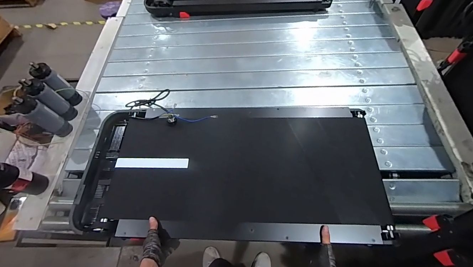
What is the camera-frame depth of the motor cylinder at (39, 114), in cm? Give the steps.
Opposite edges: (14, 97), (70, 132)
Real size parallel to the image plane ≈ 26.9 cm
Apparent size = √((70 − 14)² + (132 − 97)²) = 66 px
Focal length ≈ 220 px
Depth = focal length × real size / apparent size = 220 × 26.9 / 66 = 89.7 cm
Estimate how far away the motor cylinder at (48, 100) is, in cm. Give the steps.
Opposite edges: (21, 79), (76, 115)
Real size parallel to the image plane ≈ 27.8 cm
Apparent size = √((76 − 21)² + (115 − 79)²) = 66 px
Depth = focal length × real size / apparent size = 220 × 27.8 / 66 = 92.7 cm
